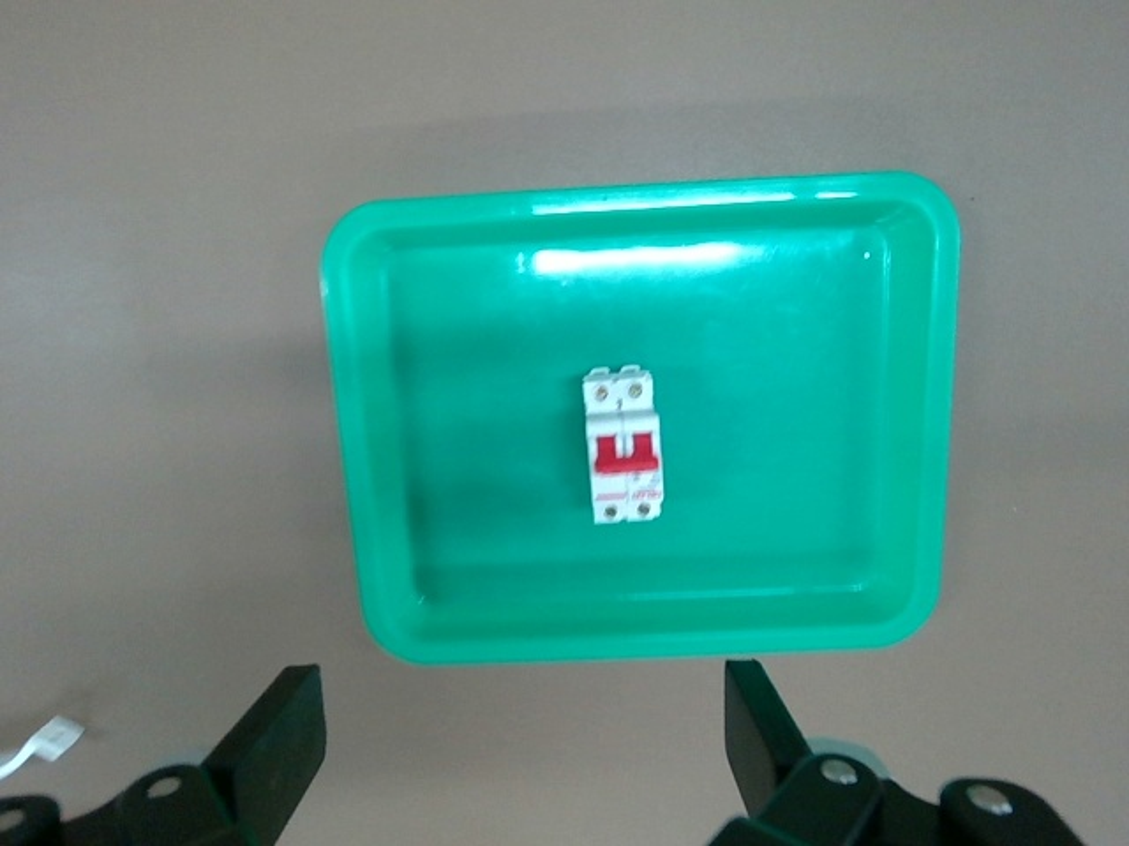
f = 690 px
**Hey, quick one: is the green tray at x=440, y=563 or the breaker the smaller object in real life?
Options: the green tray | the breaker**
the breaker

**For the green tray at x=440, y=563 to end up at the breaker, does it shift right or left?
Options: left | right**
right

